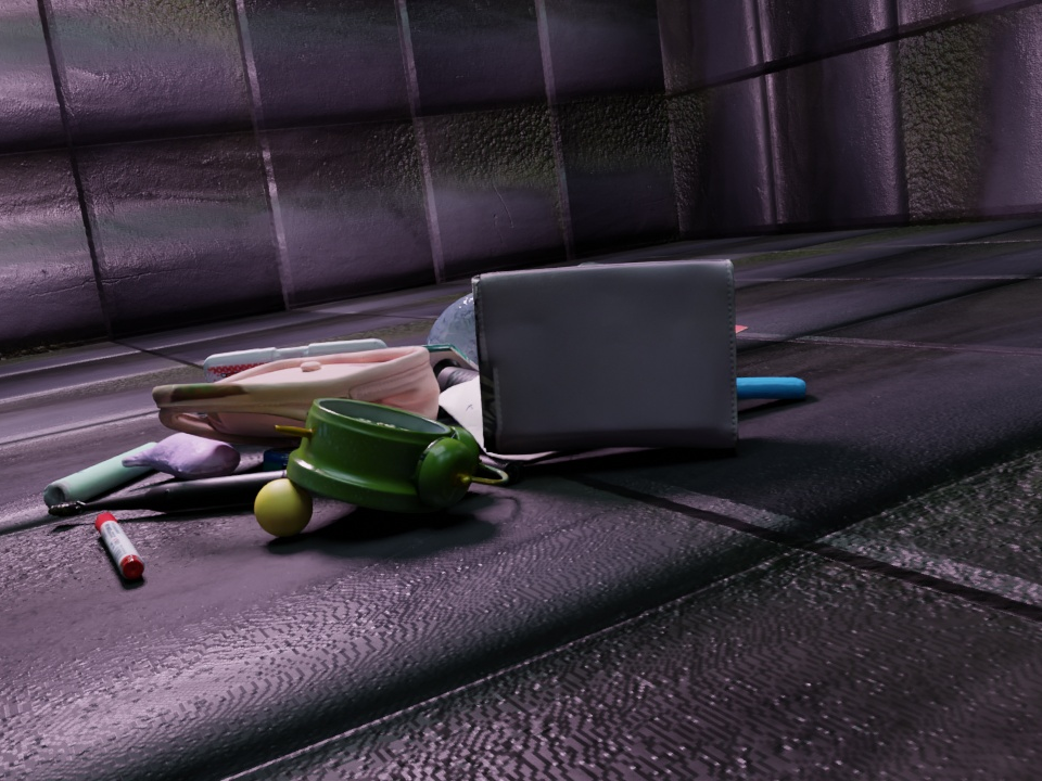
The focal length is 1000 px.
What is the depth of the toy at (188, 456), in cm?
91.0
